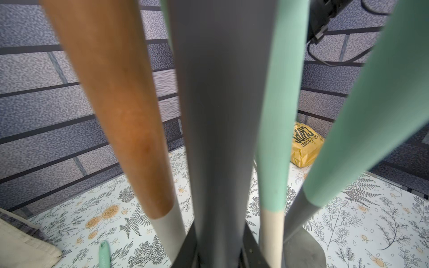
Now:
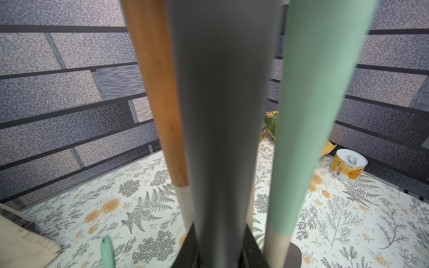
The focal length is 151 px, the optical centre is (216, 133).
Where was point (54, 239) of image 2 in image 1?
[57, 244]
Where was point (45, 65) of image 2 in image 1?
[49, 81]
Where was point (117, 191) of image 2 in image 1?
[117, 197]
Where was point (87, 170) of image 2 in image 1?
[89, 177]
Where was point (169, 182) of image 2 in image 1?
hidden
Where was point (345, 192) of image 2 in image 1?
[344, 193]
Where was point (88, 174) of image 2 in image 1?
[90, 181]
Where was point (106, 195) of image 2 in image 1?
[106, 201]
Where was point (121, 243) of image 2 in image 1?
[119, 248]
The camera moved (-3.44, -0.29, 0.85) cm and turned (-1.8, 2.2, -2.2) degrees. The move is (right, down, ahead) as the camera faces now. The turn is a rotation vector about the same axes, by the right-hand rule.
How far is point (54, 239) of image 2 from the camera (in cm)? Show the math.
In image 1: (57, 244)
Lens distortion: small, but non-square pixels can throw off triangulation
Depth by eye ≈ 33.7 cm
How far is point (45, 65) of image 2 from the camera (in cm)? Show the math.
In image 1: (49, 81)
Lens distortion: small
With the camera's turn undone = (49, 81) rotated by (1.8, -2.2, 2.2) degrees = (36, 66)
Disparity in x = 36 - 45 = -9 px, too small to triangulate
Depth by eye ≈ 35.6 cm
